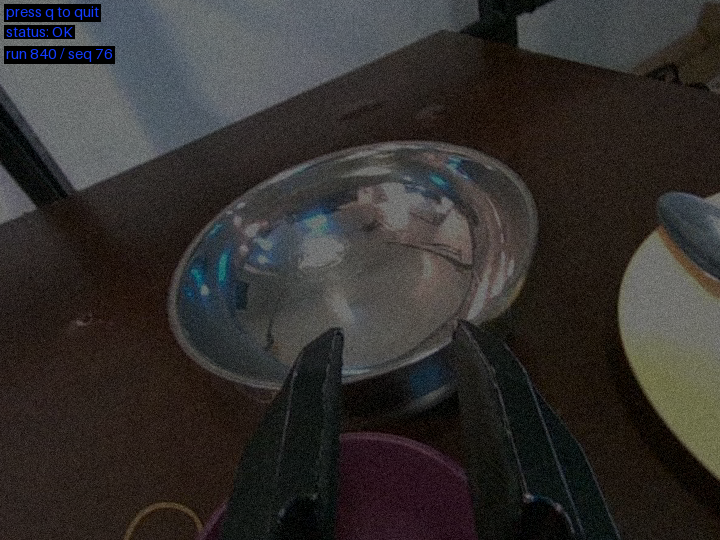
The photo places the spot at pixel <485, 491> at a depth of 3.1 inches.
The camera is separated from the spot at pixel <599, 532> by 2.5 inches.
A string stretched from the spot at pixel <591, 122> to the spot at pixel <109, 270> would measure 16.3 inches.
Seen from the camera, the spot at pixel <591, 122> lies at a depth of 15.6 inches.
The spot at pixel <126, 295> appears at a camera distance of 15.2 inches.
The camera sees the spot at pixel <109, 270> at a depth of 16.6 inches.
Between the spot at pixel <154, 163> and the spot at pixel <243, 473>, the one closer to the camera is the spot at pixel <243, 473>.
